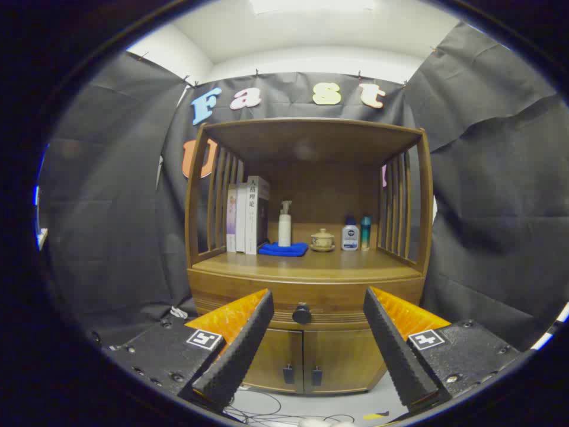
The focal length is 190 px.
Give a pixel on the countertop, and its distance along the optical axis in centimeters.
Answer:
[304,267], 45.4 centimeters

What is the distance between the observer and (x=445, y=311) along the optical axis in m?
0.579

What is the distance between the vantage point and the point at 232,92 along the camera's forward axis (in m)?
1.191

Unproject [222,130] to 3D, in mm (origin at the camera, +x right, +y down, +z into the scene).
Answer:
(-177, -249, 448)

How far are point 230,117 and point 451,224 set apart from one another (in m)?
1.605

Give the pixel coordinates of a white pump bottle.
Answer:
[285, 224]

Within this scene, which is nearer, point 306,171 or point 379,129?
point 379,129

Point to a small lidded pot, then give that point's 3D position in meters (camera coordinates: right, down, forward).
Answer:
(323, 240), at (0.131, 0.106, 0.641)

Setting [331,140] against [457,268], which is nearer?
[331,140]

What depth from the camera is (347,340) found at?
1.064 ft

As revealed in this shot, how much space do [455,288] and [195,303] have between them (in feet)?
3.532

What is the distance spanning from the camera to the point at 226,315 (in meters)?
0.100

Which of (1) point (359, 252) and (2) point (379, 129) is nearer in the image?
(2) point (379, 129)

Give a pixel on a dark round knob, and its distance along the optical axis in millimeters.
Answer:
[301, 313], 314 millimeters

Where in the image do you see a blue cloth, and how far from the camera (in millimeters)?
[284, 250], 593 millimeters

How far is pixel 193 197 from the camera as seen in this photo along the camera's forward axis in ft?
1.412

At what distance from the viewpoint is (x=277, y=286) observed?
14.27 inches

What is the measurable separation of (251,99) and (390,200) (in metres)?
1.297

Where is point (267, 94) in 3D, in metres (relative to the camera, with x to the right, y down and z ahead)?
(-0.187, -1.042, 1.194)

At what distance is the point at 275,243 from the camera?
681 millimetres

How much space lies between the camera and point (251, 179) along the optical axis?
1.938ft

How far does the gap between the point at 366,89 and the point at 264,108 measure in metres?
0.864
